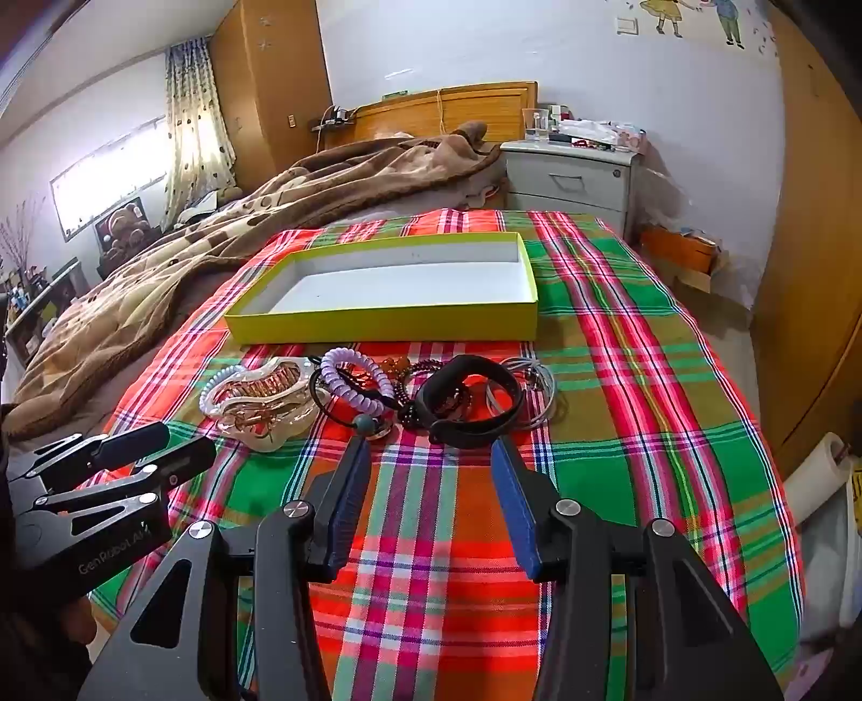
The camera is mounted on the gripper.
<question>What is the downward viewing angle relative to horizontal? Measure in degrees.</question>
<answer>40</answer>
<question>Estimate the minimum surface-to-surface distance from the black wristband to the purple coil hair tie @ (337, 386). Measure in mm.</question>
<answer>26</answer>
